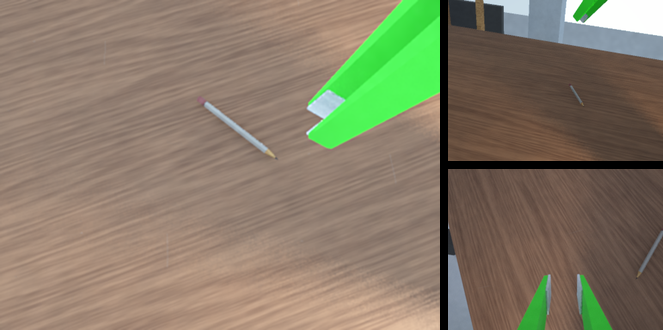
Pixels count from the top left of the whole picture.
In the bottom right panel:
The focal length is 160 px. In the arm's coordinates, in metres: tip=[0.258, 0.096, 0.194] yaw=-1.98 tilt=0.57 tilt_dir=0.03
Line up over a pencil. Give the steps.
Pencil: at (651, 250)
Where the gripper would land: (594, 280)
Gap right in the image ≈ 0.127 m
Gap up in the image ≈ 0.061 m
Image right, in the arm's axes = (cos(yaw), sin(yaw)) = (cos(-1.98), sin(-1.98)) = (-0.398, -0.917)
Image up, in the arm's axes = (-sin(yaw), cos(yaw)) = (0.917, -0.398)
Move = gap right × image right + gap up × image up = 0.127 × (-0.398, -0.917) + 0.061 × (0.917, -0.398) = (0.005, -0.141) m
Target = tip + move = (0.258, 0.096) + (0.005, -0.141) = (0.263, -0.045) m
Distance to move = √(0.005² + (-0.141)²) = 0.141 m
Lined up to begin with (within 0.02 m)? 0.141 ≥ 0.02, so no
